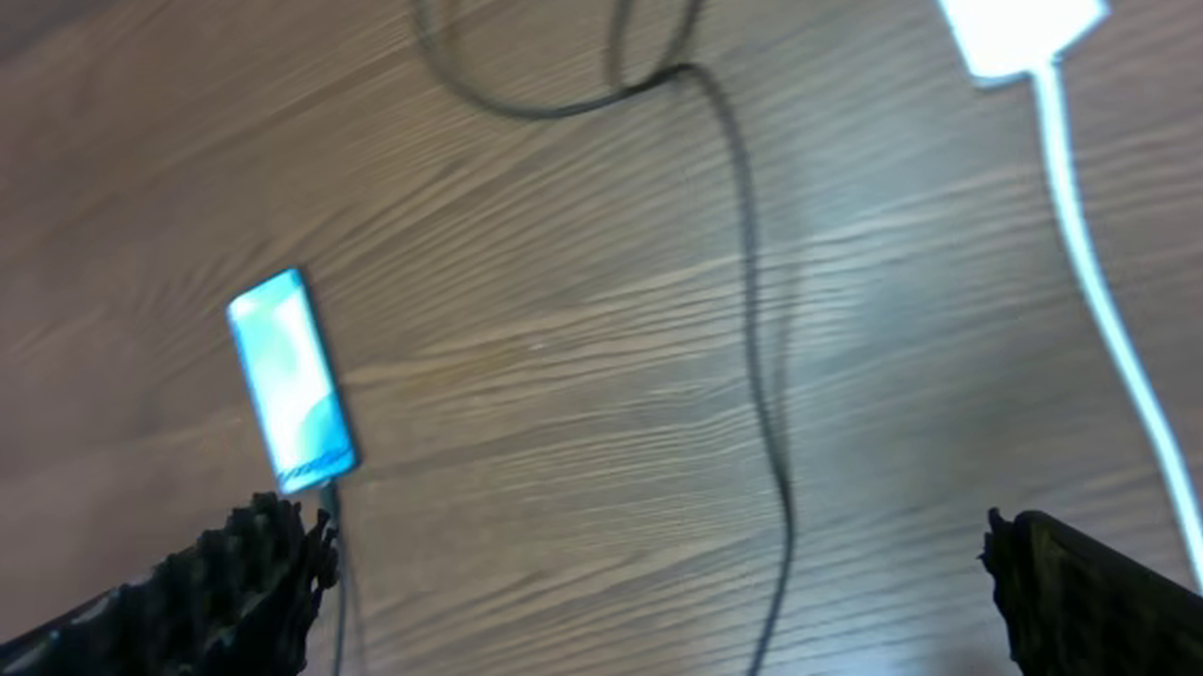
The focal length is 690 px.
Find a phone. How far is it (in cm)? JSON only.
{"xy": [270, 316], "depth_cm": 51.6}
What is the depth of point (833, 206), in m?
0.394
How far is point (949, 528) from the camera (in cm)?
37.3
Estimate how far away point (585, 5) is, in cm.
44.5
